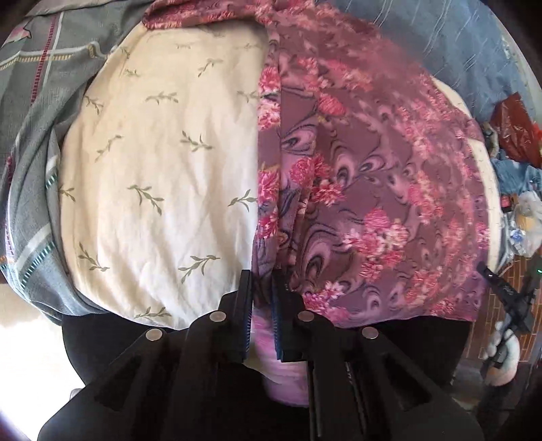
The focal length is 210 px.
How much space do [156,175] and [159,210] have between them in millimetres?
23

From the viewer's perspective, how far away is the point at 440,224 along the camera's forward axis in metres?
0.145

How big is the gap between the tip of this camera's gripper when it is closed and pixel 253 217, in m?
0.040

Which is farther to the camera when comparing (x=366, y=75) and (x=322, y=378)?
(x=366, y=75)

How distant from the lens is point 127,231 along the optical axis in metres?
0.111

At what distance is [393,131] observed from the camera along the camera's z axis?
14.5 centimetres

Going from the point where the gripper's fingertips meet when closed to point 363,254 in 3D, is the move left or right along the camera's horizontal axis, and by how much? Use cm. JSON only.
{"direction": "right", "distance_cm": 6.6}

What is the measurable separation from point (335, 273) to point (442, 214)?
0.134 metres

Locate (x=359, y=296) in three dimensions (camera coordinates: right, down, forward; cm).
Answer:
(6.5, 4.9, 12.7)

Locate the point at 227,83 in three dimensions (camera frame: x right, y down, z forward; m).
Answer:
(-0.031, -0.114, 0.139)

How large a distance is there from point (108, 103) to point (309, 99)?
160 millimetres

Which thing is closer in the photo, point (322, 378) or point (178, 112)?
point (322, 378)

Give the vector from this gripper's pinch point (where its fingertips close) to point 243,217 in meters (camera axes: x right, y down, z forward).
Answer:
(-0.013, -0.039, 0.001)

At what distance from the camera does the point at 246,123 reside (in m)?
0.137

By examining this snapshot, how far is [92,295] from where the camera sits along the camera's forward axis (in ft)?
0.316

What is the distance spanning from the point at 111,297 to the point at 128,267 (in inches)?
1.00

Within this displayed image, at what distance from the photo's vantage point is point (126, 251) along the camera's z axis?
10.9cm

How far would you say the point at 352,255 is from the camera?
12.7 cm

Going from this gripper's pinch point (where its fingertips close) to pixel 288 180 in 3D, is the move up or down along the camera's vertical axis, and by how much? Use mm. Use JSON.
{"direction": "up", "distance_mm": 59}

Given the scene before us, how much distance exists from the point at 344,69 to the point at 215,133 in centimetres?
13.8

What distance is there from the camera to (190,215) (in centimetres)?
12.3

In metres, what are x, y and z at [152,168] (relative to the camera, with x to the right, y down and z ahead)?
(-0.074, -0.036, 0.119)

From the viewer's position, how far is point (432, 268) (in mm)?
139

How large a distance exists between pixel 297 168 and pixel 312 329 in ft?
0.274
